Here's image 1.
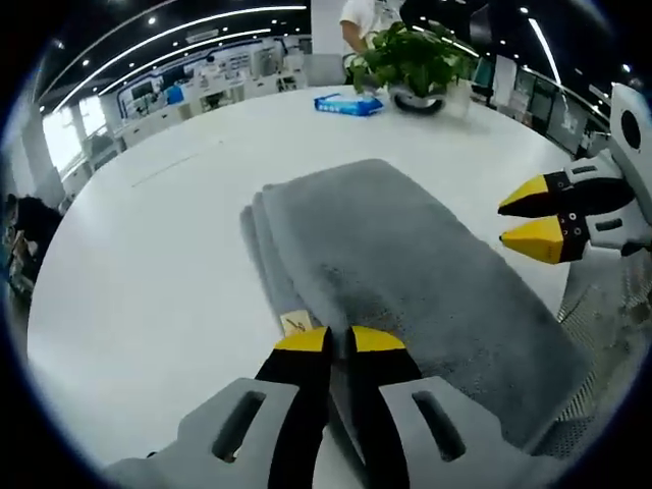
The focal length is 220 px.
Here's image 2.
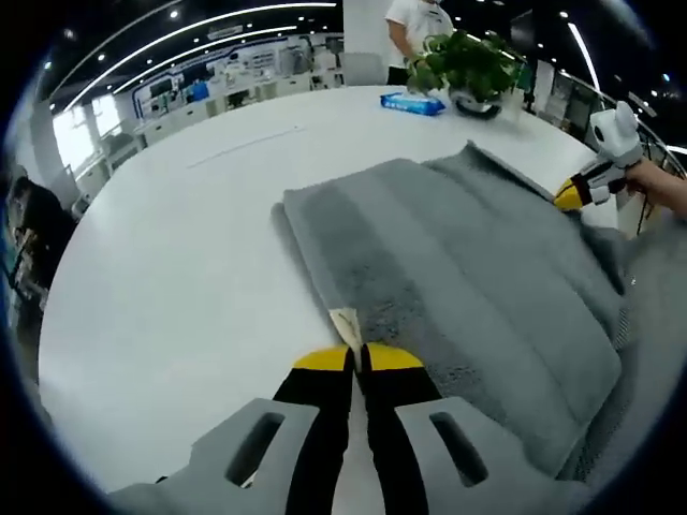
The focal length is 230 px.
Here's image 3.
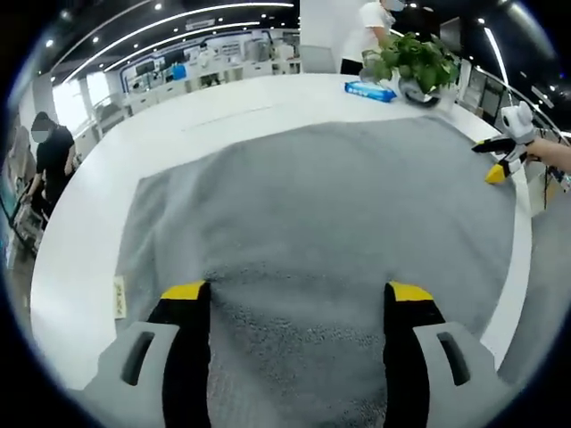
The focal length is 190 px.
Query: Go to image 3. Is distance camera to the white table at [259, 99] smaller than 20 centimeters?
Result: no
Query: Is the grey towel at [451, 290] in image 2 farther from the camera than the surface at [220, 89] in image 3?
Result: no
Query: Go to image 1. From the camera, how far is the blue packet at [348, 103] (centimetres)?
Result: 47.5 centimeters
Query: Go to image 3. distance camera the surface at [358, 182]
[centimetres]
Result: 17.8 centimeters
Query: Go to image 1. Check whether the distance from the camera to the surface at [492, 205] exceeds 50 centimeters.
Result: no
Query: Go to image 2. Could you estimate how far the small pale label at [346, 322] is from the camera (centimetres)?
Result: 12.6 centimeters
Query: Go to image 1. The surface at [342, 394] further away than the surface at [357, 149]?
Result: no
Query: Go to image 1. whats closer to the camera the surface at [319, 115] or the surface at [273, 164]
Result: the surface at [273, 164]
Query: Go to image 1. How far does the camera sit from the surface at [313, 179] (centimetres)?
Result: 22.8 centimeters
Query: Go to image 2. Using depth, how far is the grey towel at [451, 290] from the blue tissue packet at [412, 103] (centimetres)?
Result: 55.6 centimeters
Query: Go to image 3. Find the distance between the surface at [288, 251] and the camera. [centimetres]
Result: 12.9 centimeters
